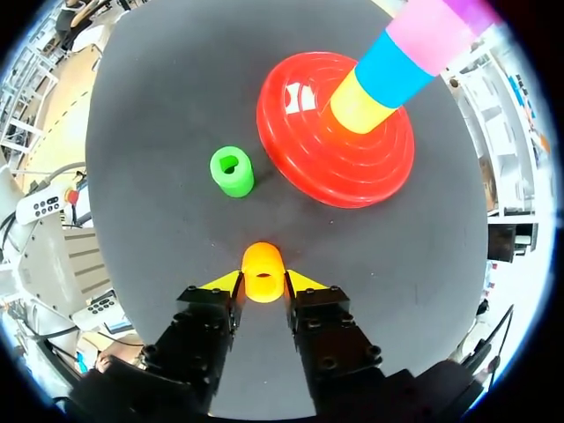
Which one is farther, camera-wise: point [390, 147] or point [241, 286]? -> point [390, 147]
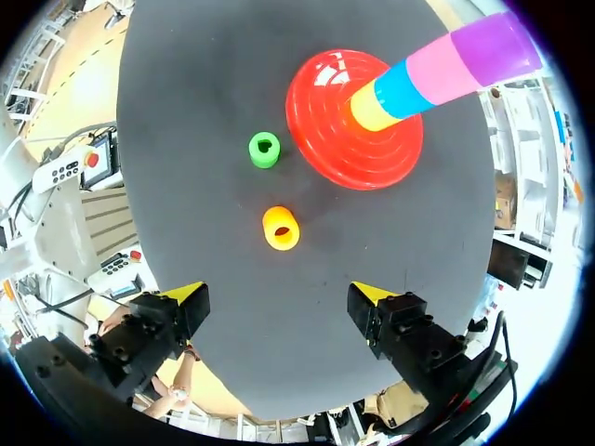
Which one is farther, camera-wise: point [389, 162] or point [190, 287]? -> point [389, 162]
